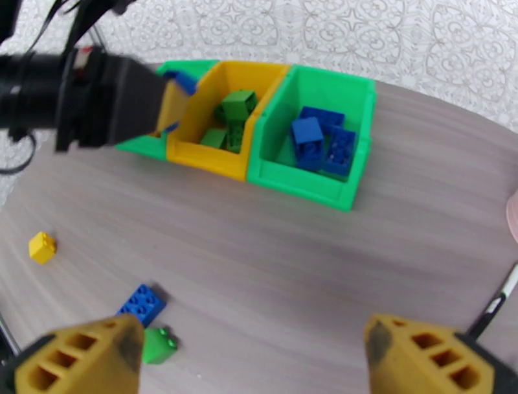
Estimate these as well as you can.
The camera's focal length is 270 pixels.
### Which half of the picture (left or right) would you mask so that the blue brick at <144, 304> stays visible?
Right.

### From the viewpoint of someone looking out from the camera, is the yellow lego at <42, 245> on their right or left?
Left.

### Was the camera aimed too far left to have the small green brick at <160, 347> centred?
No.

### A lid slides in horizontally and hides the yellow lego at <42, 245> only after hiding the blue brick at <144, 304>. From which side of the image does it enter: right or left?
Right.

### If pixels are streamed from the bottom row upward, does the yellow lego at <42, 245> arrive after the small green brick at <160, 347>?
Yes.

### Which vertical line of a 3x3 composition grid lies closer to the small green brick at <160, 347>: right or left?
Left.

